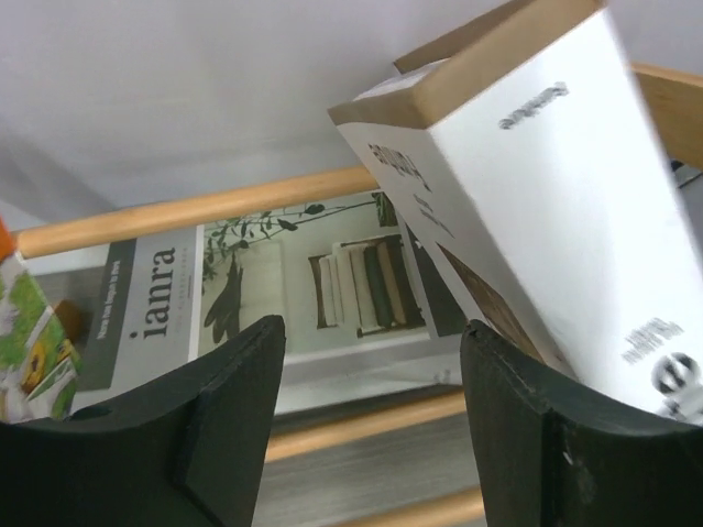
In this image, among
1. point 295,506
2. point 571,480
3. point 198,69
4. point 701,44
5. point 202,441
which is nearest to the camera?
point 571,480

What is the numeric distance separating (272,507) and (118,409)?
0.285m

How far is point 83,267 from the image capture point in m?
0.369

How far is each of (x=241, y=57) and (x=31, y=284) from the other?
0.154m

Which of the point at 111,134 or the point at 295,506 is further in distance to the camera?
the point at 295,506

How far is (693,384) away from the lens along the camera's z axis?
125 mm

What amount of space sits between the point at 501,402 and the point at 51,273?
37.2 cm

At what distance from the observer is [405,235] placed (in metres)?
0.325

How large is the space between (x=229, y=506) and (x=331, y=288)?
0.207m

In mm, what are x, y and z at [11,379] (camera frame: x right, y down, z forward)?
(-156, 53, 225)

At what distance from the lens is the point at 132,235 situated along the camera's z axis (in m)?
0.248

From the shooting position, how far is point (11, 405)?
223 millimetres

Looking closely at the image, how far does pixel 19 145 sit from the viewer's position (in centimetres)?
25.7

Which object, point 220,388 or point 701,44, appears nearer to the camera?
point 220,388

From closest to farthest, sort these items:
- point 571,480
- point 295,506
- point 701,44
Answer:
point 571,480 < point 701,44 < point 295,506

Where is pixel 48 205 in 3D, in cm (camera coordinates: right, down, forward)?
(-19.8, -3.8, 32.2)

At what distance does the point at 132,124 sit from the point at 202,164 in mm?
54

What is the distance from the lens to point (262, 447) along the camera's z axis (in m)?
0.124

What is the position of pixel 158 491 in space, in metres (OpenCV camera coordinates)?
(-0.027, 0.032, 0.068)

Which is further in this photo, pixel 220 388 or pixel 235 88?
pixel 235 88

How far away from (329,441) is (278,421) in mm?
43

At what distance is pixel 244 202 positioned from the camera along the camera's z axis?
248 mm

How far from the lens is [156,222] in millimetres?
246
